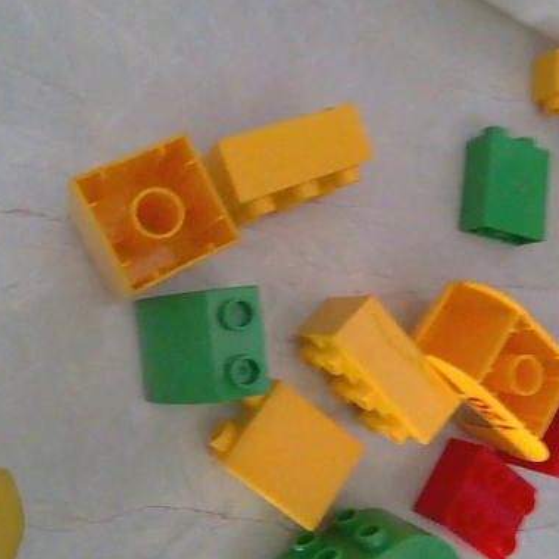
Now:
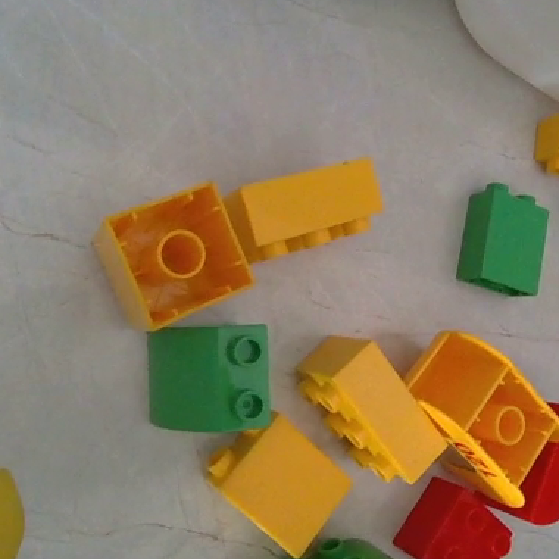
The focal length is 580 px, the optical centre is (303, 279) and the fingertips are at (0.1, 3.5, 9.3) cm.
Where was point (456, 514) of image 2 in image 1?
[476, 474]
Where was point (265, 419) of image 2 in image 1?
[264, 385]
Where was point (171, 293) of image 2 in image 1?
[156, 262]
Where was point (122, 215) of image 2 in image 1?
[90, 174]
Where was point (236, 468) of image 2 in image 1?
[239, 441]
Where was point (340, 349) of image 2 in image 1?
[340, 309]
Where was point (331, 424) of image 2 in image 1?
[337, 389]
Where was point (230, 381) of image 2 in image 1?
[223, 348]
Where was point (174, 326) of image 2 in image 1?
[160, 294]
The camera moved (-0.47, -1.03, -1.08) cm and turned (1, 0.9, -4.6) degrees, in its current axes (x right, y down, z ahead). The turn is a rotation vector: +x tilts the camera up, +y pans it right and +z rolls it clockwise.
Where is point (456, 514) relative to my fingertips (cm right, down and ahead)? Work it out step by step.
In image 1: (476, 474)
Lens distortion: small
Corrected for the turn = (476, 474) rotated by (-1, -0.9, 4.6) degrees = (451, 497)
Disparity in y = 497 - 514 = -17 px
Pixels from centre = 497 - 279 = 218 px
Depth = (focal length * move down - pixels from centre * move ahead) / disparity = (580 * (-1.03) - 218 * (-1.08)) / (-17) = (-597.4 - (-235.44)) / (-17) = -361.96 / (-17) = 21.3 cm
Right of the camera = (x - centre x) * depth / focal length = (456 - 303) * 21.3 / 580 = 5.6 cm
Down from the camera = (y - centre y) * depth / focal length = (514 - 279) * 21.3 / 580 = 8.6 cm
Offset = (right, down, depth) - fingertips = (5.6, 8.6, 21.3) - (0.1, 3.5, 9.3) = (5.5, 5.1, 12.0) cm
Between the fingers? no
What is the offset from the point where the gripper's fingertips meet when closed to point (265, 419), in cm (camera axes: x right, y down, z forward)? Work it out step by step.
In image 1: (264, 385)
Lens distortion: small
Corrected for the turn = (264, 385) rotated by (-1, -0.9, 4.6) degrees = (246, 392)
Disparity in y = 392 - 419 = -27 px
Pixels from centre = 392 - 279 = 113 px
Depth = (focal length * move down - pixels from centre * move ahead) / disparity = (580 * (-1.03) - 113 * (-1.08)) / (-27) = (-597.4 - (-122.04)) / (-27) = -475.36 / (-27) = 17.6 cm
Right of the camera = (x - centre x) * depth / focal length = (265 - 303) * 17.6 / 580 = -1.2 cm
Down from the camera = (y - centre y) * depth / focal length = (419 - 279) * 17.6 / 580 = 4.2 cm
Offset = (right, down, depth) - fingertips = (-1.2, 4.2, 17.6) - (0.1, 3.5, 9.3) = (-1.3, 0.7, 8.3) cm
Between the fingers? no
